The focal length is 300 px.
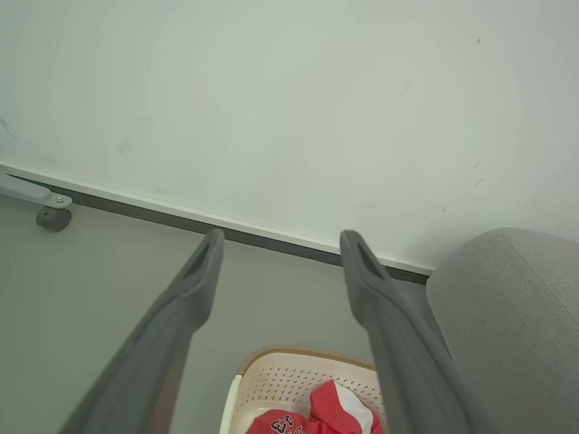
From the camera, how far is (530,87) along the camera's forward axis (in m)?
0.56

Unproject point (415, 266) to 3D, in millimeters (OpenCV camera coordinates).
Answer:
(350, 137, 811)

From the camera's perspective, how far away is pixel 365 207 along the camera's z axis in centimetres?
71.3

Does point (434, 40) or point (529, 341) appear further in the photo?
point (434, 40)

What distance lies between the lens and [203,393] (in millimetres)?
480

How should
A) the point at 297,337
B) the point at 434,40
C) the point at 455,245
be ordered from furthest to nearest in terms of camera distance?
1. the point at 455,245
2. the point at 297,337
3. the point at 434,40

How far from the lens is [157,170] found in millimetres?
654

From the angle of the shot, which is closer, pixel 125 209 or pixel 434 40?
pixel 434 40

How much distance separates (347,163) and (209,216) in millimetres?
351

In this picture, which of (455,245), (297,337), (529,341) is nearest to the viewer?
(529,341)

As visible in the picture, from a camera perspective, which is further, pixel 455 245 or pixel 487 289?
pixel 455 245

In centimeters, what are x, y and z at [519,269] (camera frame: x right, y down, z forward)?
(40.9, 9.3, 51.2)

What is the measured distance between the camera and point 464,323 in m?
0.56

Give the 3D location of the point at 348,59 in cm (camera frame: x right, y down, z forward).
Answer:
(10.7, -28.5, 53.8)

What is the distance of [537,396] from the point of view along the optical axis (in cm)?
40.3

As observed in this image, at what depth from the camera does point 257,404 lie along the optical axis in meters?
0.48

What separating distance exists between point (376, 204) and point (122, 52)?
23.98 inches

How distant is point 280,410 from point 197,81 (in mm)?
611

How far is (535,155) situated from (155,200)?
86.8cm

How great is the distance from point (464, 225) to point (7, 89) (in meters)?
1.07

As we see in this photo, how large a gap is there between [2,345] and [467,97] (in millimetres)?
932

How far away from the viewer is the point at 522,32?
20.08 inches

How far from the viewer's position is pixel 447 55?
1.748ft
